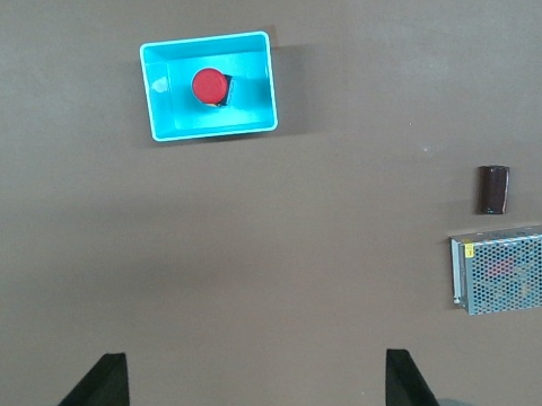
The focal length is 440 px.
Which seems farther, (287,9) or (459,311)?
(459,311)

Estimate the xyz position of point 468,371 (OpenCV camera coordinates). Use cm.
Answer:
(28.3, 24.3, 61.8)

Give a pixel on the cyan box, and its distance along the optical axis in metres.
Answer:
[155, 90], 0.511 metres

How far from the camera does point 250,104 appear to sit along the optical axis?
0.561m

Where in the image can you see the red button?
(210,86)

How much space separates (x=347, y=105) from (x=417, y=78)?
0.310 feet

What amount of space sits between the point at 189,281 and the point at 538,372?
20.28 inches

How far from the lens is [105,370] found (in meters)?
0.138

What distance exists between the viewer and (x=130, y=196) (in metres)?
0.591

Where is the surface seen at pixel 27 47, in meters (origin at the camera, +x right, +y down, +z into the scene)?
(-0.308, -0.197, 0.560)

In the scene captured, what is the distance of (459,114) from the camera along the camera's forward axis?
551 mm

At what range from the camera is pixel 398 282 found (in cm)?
59.7

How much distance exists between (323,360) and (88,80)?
0.495 m

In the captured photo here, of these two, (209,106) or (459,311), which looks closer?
(209,106)

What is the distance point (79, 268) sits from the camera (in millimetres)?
614

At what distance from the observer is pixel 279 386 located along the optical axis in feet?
2.085

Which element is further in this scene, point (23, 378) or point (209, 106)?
point (23, 378)

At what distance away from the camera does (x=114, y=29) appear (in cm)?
55.1

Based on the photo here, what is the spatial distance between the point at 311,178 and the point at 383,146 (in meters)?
0.103
